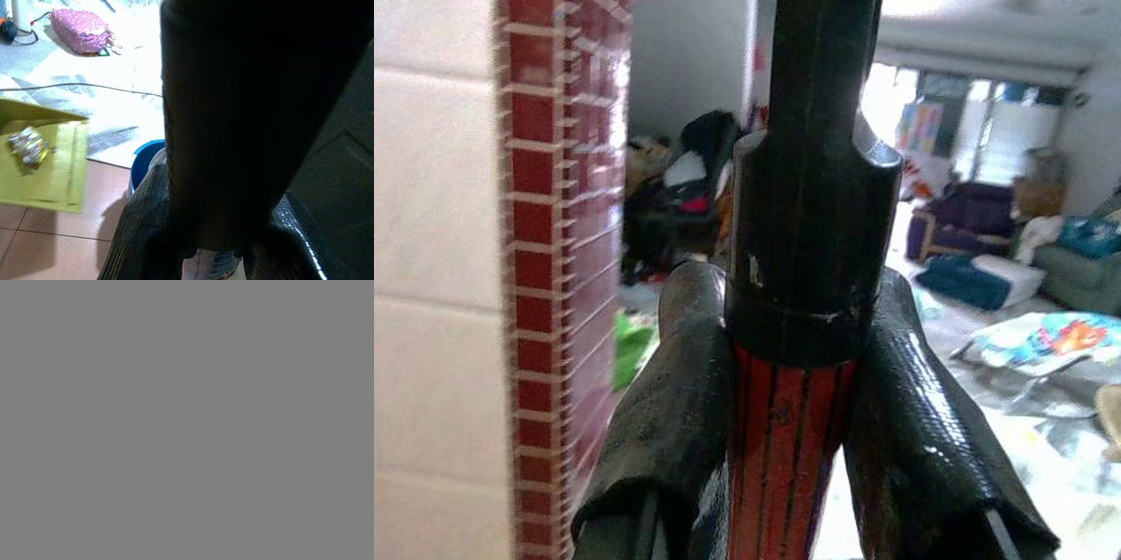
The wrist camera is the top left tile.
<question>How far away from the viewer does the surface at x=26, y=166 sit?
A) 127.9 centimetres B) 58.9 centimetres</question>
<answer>B</answer>
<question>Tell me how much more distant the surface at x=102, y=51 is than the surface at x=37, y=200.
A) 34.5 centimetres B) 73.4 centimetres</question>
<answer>B</answer>
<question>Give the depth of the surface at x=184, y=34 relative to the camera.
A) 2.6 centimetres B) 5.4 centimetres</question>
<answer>B</answer>
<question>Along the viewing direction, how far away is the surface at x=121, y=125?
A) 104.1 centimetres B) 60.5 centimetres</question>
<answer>A</answer>
